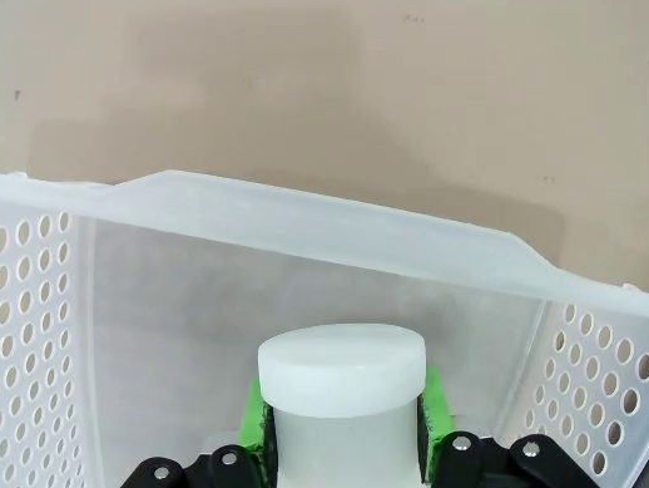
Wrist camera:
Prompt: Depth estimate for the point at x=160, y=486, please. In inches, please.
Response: approximately 3.4 in

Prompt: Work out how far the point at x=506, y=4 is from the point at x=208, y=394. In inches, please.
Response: approximately 7.5 in

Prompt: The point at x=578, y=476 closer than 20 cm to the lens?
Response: yes

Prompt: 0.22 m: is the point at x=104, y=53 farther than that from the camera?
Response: no

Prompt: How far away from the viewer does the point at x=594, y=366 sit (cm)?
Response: approximately 13.3 cm

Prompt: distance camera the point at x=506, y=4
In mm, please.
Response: approximately 142 mm

